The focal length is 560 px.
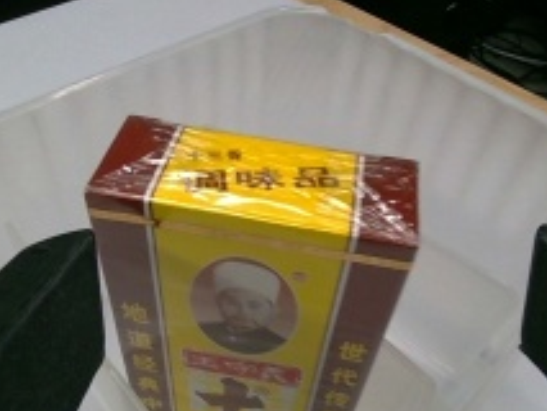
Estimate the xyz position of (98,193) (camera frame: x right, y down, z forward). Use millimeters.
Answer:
(-29, -2, 94)

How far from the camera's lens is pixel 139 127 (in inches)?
4.29

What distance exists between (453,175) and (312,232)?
13.8 centimetres

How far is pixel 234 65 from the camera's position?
0.739ft

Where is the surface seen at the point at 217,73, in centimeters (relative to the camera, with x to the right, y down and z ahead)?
(-2.2, -5.2, 22.0)

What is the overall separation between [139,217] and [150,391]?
6.9 centimetres

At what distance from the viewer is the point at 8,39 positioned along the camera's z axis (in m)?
0.36

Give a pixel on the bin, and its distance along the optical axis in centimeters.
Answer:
[496, 155], 20.1 centimeters

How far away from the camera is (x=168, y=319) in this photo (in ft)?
0.40

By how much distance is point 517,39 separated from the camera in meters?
1.86

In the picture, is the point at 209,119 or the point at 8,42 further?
the point at 8,42

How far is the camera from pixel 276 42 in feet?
0.76

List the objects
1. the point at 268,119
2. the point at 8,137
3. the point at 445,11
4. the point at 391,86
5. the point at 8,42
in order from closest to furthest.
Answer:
the point at 8,137
the point at 391,86
the point at 268,119
the point at 8,42
the point at 445,11

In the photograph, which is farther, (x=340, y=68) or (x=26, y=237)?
(x=340, y=68)

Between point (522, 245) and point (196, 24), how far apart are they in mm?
278

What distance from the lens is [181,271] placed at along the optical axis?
108 millimetres

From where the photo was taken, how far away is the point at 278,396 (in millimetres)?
138
